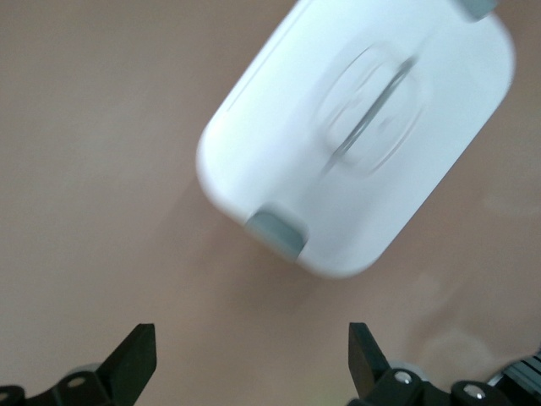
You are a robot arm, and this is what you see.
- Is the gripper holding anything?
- No, the gripper isn't holding anything.
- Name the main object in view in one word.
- Container
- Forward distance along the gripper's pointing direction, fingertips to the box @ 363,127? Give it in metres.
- 0.189 metres
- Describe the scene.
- A white, rounded rectangular container with grey clips at its ends sits on a glossy beige-brown surface. The black jaws of a gripper reach in from the bottom corners. The space between the jaws looks empty.
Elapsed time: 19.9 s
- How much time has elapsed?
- 19.9 seconds
